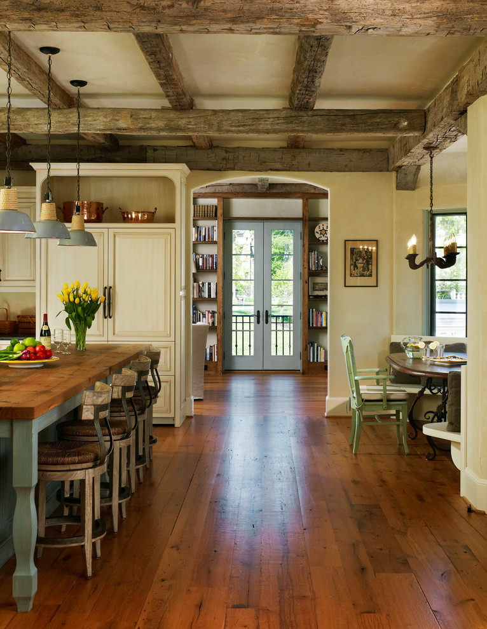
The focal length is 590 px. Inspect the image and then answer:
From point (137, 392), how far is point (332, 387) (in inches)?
108

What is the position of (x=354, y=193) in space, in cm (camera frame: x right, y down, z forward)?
(123, -134, 651)

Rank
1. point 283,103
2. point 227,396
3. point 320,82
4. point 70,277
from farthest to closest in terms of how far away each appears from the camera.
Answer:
point 227,396 > point 70,277 > point 283,103 > point 320,82

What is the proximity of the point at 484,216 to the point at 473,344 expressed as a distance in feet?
2.76

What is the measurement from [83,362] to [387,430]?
3.39 meters

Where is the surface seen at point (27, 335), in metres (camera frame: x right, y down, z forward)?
(-2.42, 0.23, 6.57)

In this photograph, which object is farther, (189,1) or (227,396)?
(227,396)

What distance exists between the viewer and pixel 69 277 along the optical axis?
6102 millimetres

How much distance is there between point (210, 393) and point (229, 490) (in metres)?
3.87

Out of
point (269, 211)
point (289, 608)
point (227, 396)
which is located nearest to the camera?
point (289, 608)

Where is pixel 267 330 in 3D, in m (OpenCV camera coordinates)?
(0.41, 0.27, 10.09)

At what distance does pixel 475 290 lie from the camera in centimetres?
389

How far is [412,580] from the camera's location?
283 cm

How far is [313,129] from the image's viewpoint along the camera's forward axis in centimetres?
510

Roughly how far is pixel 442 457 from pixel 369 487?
3.73ft

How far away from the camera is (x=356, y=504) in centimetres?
386

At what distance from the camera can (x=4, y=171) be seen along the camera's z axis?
684 centimetres

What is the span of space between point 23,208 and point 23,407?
4.62m

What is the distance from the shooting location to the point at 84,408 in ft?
9.30

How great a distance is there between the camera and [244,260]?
396 inches

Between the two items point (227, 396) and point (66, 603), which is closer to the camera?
point (66, 603)

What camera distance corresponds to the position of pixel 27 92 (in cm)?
507

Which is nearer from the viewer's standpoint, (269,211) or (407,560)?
(407,560)
